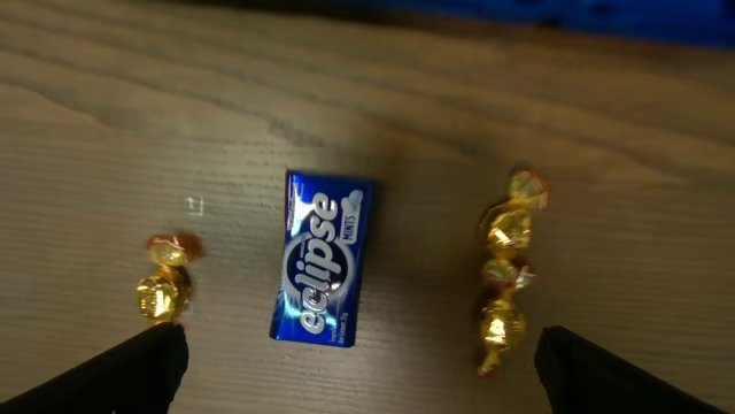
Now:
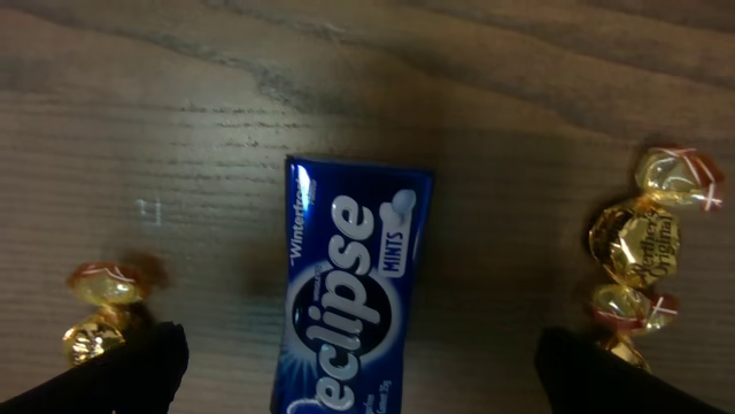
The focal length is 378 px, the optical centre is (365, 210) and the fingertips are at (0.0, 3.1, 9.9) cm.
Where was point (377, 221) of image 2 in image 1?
[339, 208]
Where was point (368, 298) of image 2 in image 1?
[333, 257]
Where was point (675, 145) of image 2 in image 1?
[530, 169]
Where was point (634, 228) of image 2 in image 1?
[502, 219]
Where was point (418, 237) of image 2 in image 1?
[366, 219]
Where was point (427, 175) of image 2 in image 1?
[371, 181]
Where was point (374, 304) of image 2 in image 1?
[337, 260]
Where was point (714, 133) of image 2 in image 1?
[553, 163]
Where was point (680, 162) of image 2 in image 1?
[530, 179]
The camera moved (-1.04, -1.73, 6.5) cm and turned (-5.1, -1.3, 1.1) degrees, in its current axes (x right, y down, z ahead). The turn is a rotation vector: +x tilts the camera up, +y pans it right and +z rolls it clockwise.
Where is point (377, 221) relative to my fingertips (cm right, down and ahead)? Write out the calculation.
Match in image 1: (339, 208)
Lens distortion: small
Without the rotation = (339, 208) rotated by (5.1, 1.3, -1.1) degrees = (347, 175)
Shift in y = 175 - 221 = -46 px
Pixels from centre = 175 - 210 = -35 px
Depth = (focal length * move down - pixels from centre * move ahead) / shift = (378 * (-1.73) - (-35) * 6.5) / (-46) = (-653.94 - (-227.5)) / (-46) = -426.44 / (-46) = 9.3 cm
Right of the camera = (x - centre x) * depth / focal length = (377 - 365) * 9.3 / 378 = 0.3 cm
Down from the camera = (y - centre y) * depth / focal length = (221 - 210) * 9.3 / 378 = 0.3 cm
From the fingertips = (right, down, depth) - fingertips = (0.3, 0.3, 9.3) - (0.0, 3.1, 9.9) = (0.3, -2.8, -0.6) cm
Would closing now pinch that exact spot? no
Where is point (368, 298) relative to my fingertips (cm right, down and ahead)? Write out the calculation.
Match in image 1: (333, 257)
Lens distortion: small
Without the rotation = (333, 257) rotated by (5.1, 1.3, -1.1) degrees = (342, 224)
Shift in y = 224 - 298 = -74 px
Pixels from centre = 224 - 210 = 14 px
Depth = (focal length * move down - pixels from centre * move ahead) / shift = (378 * (-1.73) - 14 * 6.5) / (-74) = (-653.94 - 91) / (-74) = -744.94 / (-74) = 10.1 cm
Right of the camera = (x - centre x) * depth / focal length = (368 - 365) * 10.1 / 378 = 0.1 cm
Down from the camera = (y - centre y) * depth / focal length = (298 - 210) * 10.1 / 378 = 2.4 cm
From the fingertips = (right, down, depth) - fingertips = (0.1, 2.4, 10.1) - (0.0, 3.1, 9.9) = (0.1, -0.7, 0.2) cm
Would closing now pinch that exact spot? yes
